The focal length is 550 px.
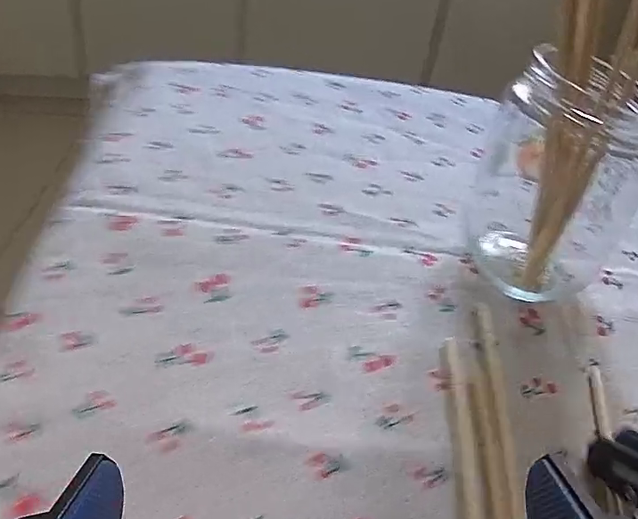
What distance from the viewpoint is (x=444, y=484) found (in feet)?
0.639

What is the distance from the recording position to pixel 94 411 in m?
0.195

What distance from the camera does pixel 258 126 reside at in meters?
0.361

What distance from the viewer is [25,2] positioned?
0.988 metres

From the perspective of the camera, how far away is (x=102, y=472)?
0.099m

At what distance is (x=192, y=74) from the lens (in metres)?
0.402

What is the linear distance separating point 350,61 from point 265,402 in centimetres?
95.3

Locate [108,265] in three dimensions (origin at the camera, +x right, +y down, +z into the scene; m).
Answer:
(-0.102, 0.001, 0.253)

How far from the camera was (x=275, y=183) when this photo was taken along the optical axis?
0.318 m

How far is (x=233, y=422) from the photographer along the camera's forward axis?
0.203 m

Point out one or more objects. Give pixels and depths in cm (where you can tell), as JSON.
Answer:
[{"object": "clear glass jar", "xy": [567, 182]}, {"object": "cherry-print tablecloth", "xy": [255, 356], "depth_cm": 22.8}]

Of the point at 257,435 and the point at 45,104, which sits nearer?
the point at 257,435

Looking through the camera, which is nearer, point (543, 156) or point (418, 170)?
point (543, 156)

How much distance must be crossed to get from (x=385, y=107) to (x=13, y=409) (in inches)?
12.79

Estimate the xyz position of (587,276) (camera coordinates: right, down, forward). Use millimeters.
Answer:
(146, 7, 274)

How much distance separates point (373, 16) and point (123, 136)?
77.8 centimetres

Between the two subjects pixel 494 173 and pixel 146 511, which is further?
pixel 494 173

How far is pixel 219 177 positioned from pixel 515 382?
0.196 m
